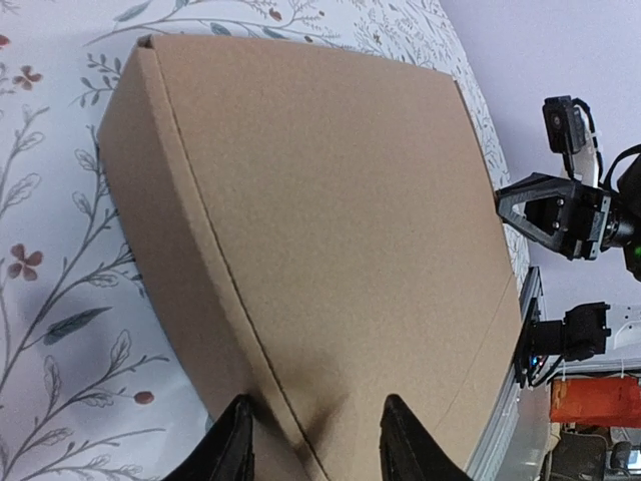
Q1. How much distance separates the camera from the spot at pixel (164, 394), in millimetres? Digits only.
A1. 120

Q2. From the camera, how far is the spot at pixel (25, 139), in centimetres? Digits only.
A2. 9.5

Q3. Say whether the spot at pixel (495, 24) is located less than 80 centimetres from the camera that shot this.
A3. Yes.

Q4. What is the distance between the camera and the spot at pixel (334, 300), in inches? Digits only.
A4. 4.3

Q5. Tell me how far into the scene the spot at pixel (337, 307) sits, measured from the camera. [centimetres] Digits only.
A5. 10.9

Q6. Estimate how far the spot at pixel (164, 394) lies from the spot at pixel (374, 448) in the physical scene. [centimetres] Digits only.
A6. 8.5

